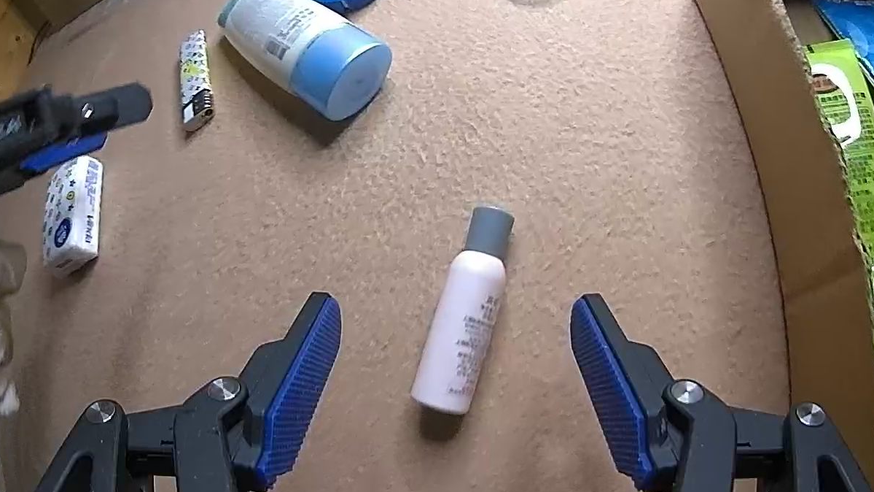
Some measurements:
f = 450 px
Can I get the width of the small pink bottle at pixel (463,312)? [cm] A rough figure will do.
2

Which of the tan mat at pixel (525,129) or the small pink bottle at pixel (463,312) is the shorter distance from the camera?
small pink bottle

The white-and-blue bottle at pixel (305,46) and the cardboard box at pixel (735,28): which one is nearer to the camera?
cardboard box

